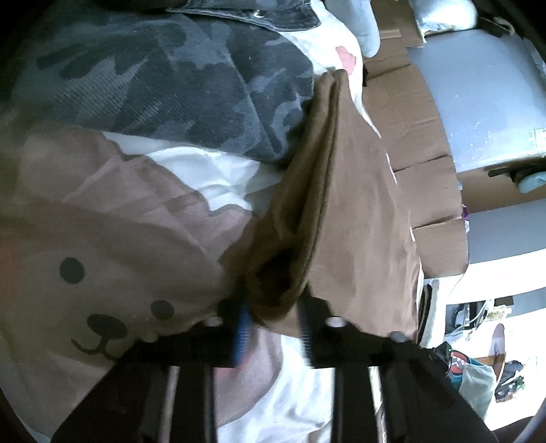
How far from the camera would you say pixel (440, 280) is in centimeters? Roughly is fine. I'd estimate 53 cm.
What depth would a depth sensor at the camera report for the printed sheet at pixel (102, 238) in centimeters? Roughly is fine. 6 cm from the camera.
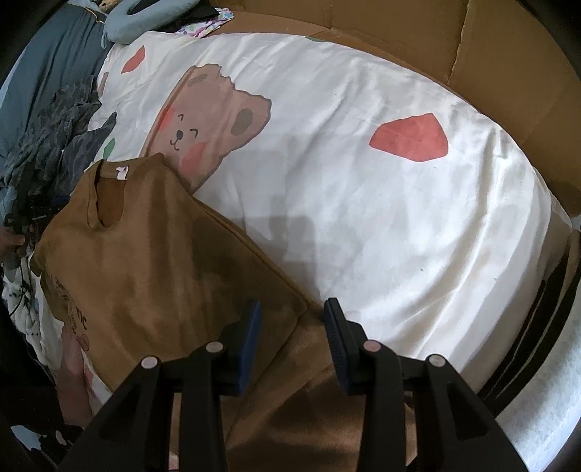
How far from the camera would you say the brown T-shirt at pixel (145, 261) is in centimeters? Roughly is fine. I'd estimate 16 cm.
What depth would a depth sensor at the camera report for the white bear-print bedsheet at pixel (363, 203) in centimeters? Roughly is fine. 17 cm from the camera.
